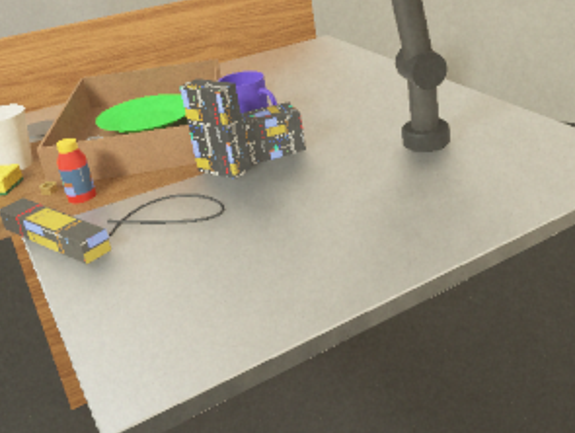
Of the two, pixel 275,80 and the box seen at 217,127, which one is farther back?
pixel 275,80

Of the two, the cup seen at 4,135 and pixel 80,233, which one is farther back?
the cup seen at 4,135

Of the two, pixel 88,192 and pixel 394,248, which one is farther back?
pixel 88,192

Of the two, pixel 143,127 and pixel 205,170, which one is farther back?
pixel 143,127

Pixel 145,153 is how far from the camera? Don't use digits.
one hundred thirty-three centimetres

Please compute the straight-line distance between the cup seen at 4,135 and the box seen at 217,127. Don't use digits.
forty-two centimetres

